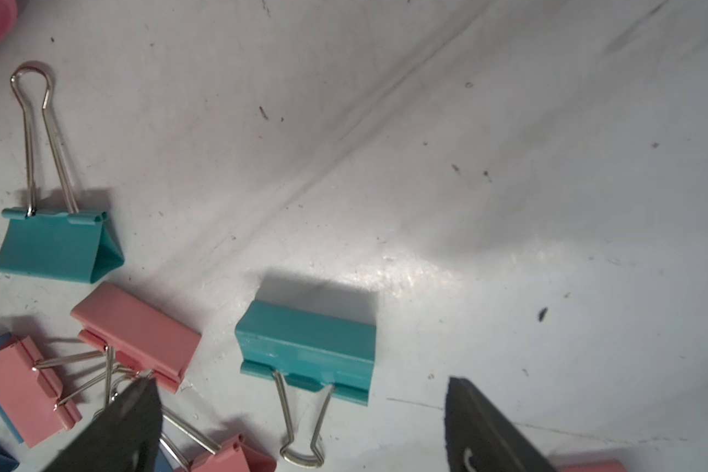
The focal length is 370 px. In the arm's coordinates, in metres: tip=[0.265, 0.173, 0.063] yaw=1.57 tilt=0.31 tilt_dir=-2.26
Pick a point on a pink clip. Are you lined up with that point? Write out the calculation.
Pink clip: at (153, 343)
Going straight down, the gripper lands at: (334, 301)
Gap right in the image ≈ -0.072 m
Gap up in the image ≈ -0.022 m
Image right, in the arm's axes = (cos(yaw), sin(yaw)) = (cos(1.57), sin(1.57)) = (0.001, 1.000)
Image up, in the arm's axes = (-sin(yaw), cos(yaw)) = (-1.000, 0.001)
Move = gap right · image right + gap up · image up = -0.072 · (0.001, 1.000) + (-0.022) · (-1.000, 0.001) = (0.022, -0.072) m
New position = tip + move = (0.265, 0.173) + (0.022, -0.072) = (0.287, 0.101) m
Length of the move = √(0.022² + (-0.072)²) = 0.075 m
Lined up (within 0.02 m)? 0.075 ≥ 0.02, so no
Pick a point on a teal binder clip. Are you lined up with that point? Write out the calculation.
Teal binder clip: at (54, 245)
Going straight down, the gripper lands at: (334, 301)
Gap right in the image ≈ -0.111 m
Gap up in the image ≈ 0.014 m
Image right, in the arm's axes = (cos(yaw), sin(yaw)) = (cos(1.57), sin(1.57)) = (0.001, 1.000)
Image up, in the arm's axes = (-sin(yaw), cos(yaw)) = (-1.000, 0.001)
Move = gap right · image right + gap up · image up = -0.111 · (0.001, 1.000) + 0.014 · (-1.000, 0.001) = (-0.014, -0.111) m
New position = tip + move = (0.265, 0.173) + (-0.014, -0.111) = (0.251, 0.062) m
Length of the move = √((-0.014)² + (-0.111)²) = 0.112 m
Lined up (within 0.02 m)? 0.112 ≥ 0.02, so no
